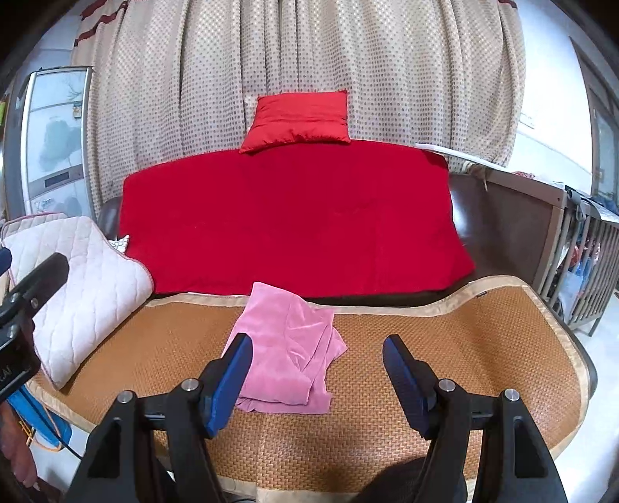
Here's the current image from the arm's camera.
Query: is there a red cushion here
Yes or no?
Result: Yes.
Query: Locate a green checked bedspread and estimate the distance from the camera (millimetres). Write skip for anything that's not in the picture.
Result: skip
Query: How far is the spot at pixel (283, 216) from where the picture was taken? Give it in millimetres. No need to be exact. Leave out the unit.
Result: 880
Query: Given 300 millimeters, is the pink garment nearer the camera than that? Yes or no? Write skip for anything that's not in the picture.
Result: No.
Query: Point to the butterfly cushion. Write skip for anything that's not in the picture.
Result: skip
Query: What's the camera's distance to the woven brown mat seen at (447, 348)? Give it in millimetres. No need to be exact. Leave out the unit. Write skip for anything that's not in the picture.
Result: 539
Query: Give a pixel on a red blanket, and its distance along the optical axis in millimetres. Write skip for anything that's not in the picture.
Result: (294, 219), 875 millimeters
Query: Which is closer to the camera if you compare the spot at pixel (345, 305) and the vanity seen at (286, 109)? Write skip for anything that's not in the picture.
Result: skip
